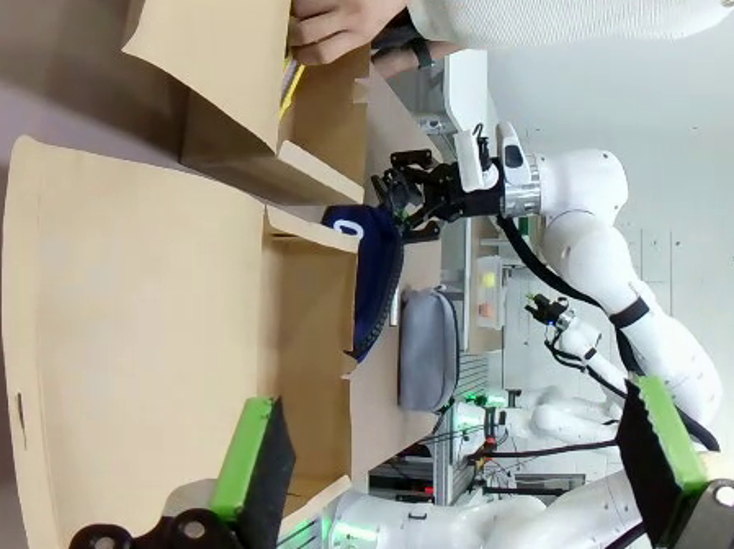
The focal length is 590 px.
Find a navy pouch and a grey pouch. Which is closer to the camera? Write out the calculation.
Navy pouch: at (381, 249), depth ≈ 73.6 cm
Grey pouch: at (429, 360), depth ≈ 99.2 cm
Depths: 73.6 < 99.2
Answer: navy pouch
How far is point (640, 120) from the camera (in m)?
3.348
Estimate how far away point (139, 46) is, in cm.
23.6
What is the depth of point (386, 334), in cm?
92.8
